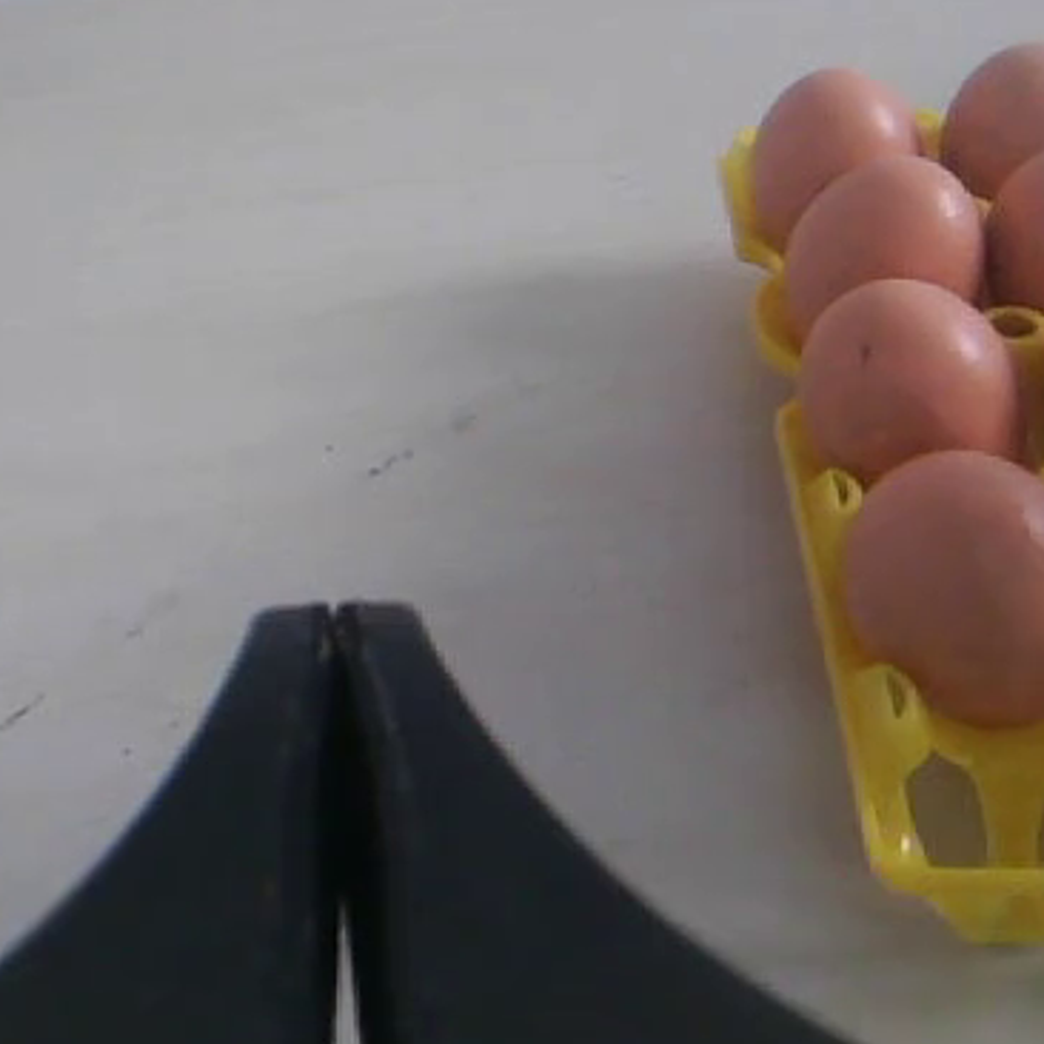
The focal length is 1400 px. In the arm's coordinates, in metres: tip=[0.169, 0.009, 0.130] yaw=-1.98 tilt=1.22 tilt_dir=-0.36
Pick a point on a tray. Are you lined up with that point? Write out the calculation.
Tray: at (1008, 860)
Spot straight below the gripper: below the picture
Gap right in the picture ≈ 0.099 m
Gap up in the picture ≈ 0.054 m
Picture right, in the arm's axes = (cos(yaw), sin(yaw)) = (cos(-1.98), sin(-1.98)) = (-0.398, -0.917)
Picture up, in the arm's axes = (-sin(yaw), cos(yaw)) = (0.917, -0.398)
Move = gap right × picture right + gap up × picture up = 0.099 × (-0.398, -0.917) + 0.054 × (0.917, -0.398) = (0.010, -0.112) m
Target = tip + move = (0.169, 0.009) + (0.010, -0.112) = (0.179, -0.103) m
Distance to move = √(0.010² + (-0.112)²) = 0.112 m
Lined up (within 0.02 m)? 0.112 ≥ 0.02, so no
